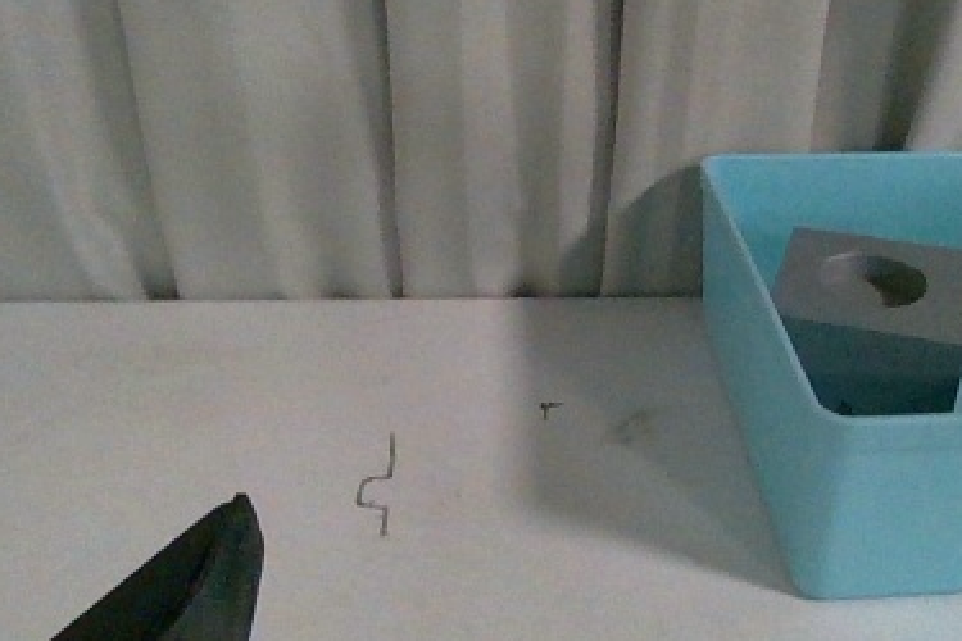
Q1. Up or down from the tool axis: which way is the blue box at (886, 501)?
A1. down

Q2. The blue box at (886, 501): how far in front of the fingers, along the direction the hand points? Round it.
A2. 9 inches

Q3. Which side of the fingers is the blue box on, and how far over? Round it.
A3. 5 inches to the right

